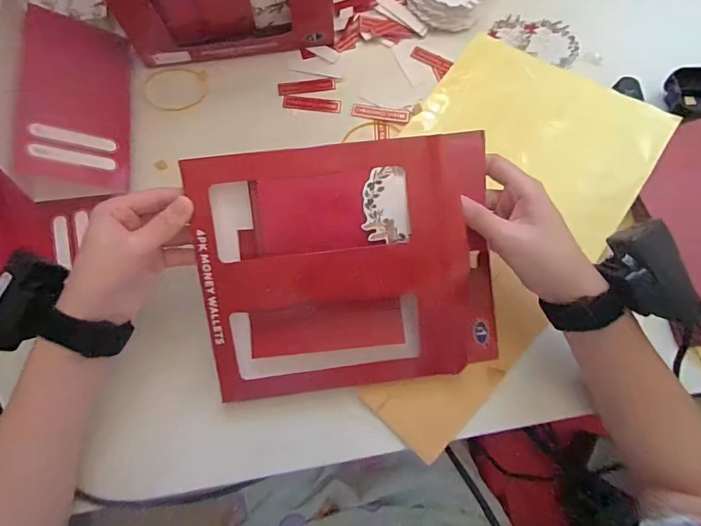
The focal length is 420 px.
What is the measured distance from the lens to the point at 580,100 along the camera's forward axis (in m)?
0.442

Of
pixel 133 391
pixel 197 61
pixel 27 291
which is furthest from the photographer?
pixel 197 61

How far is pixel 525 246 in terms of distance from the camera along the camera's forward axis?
302 millimetres

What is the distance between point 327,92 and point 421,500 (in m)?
0.454

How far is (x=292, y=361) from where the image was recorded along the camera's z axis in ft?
1.142

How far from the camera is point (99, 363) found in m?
0.314

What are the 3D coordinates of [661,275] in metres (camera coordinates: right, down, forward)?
(0.212, 0.008, 0.287)

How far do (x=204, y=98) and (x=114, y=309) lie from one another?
0.239 meters

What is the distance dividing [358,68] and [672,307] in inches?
14.10

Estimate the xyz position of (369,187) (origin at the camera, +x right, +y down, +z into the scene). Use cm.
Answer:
(1.4, -5.7, 31.8)

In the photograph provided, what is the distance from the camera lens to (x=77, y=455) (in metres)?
0.311

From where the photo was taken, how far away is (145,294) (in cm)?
32.9

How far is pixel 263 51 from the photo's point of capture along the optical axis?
17.66 inches

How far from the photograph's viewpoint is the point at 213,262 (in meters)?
0.320

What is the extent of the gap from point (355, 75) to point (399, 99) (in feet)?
0.179

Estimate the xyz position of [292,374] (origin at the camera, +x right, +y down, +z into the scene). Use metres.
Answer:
(-0.049, 0.093, 0.350)

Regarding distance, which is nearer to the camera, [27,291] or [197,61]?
[27,291]

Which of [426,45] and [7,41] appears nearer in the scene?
[7,41]

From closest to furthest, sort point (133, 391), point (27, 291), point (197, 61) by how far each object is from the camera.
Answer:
point (27, 291), point (133, 391), point (197, 61)

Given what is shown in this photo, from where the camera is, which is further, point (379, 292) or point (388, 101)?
point (388, 101)

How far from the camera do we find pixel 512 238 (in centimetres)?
30.4

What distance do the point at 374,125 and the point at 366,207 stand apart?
0.502 ft

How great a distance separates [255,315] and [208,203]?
0.094 m
